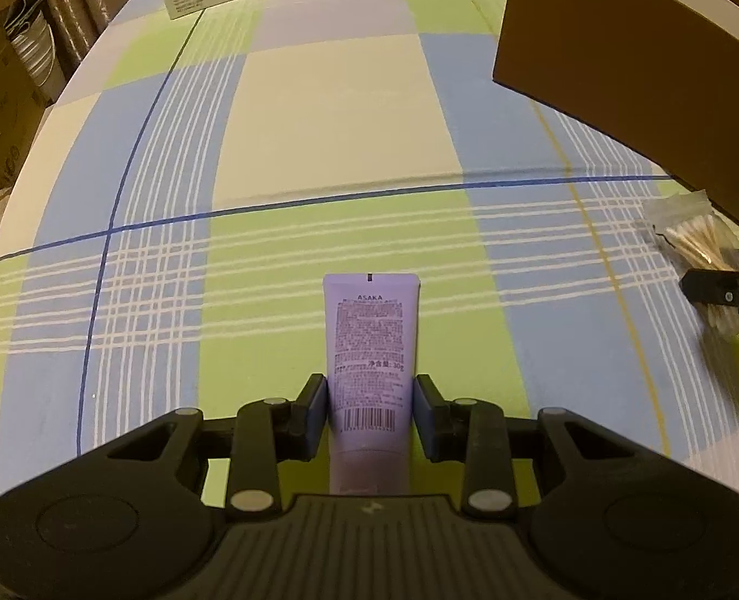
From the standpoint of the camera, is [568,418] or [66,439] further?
[66,439]

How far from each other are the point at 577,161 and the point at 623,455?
0.702 ft

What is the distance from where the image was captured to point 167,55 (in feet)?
0.965

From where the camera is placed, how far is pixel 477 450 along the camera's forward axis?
0.257 ft

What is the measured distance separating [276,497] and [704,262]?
24.1 cm

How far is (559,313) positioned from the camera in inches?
7.27

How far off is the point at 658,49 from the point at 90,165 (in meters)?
0.392

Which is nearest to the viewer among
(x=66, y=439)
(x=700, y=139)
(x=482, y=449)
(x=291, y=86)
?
(x=482, y=449)

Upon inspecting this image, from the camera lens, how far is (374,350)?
15.5 cm

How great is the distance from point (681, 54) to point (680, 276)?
135mm

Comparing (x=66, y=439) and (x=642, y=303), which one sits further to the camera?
(x=642, y=303)

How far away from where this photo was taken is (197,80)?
0.272 m

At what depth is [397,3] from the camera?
318 millimetres

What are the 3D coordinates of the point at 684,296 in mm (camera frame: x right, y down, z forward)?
(183, 0, 184)

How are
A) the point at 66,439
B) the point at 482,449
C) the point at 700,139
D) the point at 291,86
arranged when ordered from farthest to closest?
the point at 291,86, the point at 700,139, the point at 66,439, the point at 482,449

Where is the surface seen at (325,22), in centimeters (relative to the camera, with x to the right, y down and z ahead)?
(-4.1, -25.0, 30.3)

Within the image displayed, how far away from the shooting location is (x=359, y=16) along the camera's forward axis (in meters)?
0.306

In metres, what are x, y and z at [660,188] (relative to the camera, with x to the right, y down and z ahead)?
(0.199, -0.074, 0.218)

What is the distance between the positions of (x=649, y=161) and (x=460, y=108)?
144 mm

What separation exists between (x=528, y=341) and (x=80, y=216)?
28.2 centimetres

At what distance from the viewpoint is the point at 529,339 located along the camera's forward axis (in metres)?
0.180

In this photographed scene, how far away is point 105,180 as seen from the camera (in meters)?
0.231
